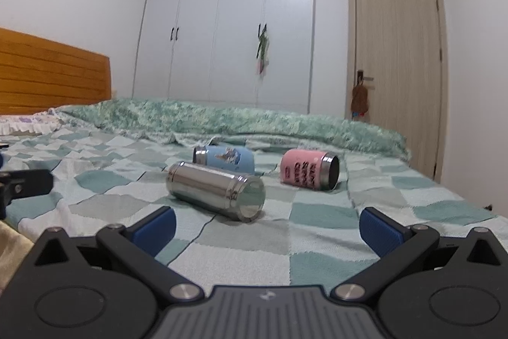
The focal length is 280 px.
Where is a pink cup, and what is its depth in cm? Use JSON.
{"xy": [308, 168], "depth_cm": 57.1}
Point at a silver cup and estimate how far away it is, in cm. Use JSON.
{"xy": [215, 191], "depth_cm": 36.3}
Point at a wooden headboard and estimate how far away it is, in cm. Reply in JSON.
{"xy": [34, 75], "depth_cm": 129.8}
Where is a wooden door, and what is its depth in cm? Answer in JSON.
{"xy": [397, 65], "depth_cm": 215.2}
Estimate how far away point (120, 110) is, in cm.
135.7
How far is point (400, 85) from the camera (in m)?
2.16
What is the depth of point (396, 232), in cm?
9.6
